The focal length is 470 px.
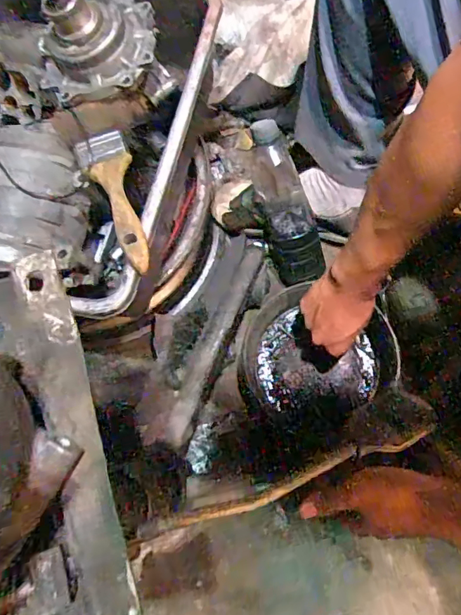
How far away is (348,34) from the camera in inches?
17.90

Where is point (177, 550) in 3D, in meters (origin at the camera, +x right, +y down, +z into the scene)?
(-0.056, 0.279, 0.605)

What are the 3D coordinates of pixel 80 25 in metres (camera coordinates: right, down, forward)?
(-0.139, -0.268, 0.436)

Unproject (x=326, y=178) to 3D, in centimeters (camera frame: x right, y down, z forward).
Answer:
(13.2, -18.0, 61.1)

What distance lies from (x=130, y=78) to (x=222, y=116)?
1.002ft

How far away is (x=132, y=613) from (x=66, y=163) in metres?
0.386

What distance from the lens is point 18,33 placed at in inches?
21.37

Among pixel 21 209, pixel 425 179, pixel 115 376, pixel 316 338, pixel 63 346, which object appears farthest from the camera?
pixel 115 376

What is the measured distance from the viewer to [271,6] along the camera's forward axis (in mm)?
741

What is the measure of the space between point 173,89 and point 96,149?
0.421ft

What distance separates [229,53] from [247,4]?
11.8 cm

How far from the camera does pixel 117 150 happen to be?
0.454 metres

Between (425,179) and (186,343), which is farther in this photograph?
(186,343)

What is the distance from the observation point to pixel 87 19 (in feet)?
1.434

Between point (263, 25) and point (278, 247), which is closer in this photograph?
point (278, 247)

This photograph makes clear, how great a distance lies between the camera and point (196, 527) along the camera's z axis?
60.9cm

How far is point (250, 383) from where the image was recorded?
0.655 metres

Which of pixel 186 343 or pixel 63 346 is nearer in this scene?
pixel 63 346

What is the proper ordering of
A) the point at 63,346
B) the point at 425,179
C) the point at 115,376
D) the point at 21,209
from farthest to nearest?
the point at 115,376 > the point at 21,209 > the point at 425,179 > the point at 63,346

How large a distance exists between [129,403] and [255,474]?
0.619 ft

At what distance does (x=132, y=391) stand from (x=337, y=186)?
390 millimetres

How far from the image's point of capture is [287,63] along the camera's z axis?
0.695 meters

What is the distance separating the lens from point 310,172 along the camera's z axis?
0.620 metres
